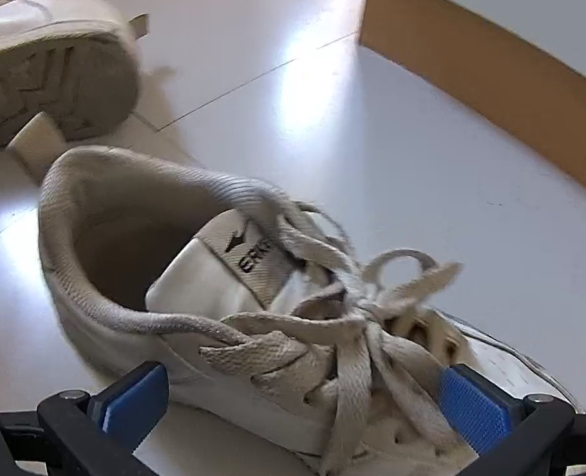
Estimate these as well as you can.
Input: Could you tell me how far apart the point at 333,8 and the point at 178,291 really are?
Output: The distance of the point at 333,8 from the point at 178,291 is about 18.3 in.
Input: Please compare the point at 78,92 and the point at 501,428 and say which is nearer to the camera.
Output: When the point at 78,92 and the point at 501,428 are compared by distance to the camera, the closer is the point at 501,428.
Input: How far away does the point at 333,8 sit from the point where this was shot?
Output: From the viewpoint of this photo, the point at 333,8 is 19.9 in away.
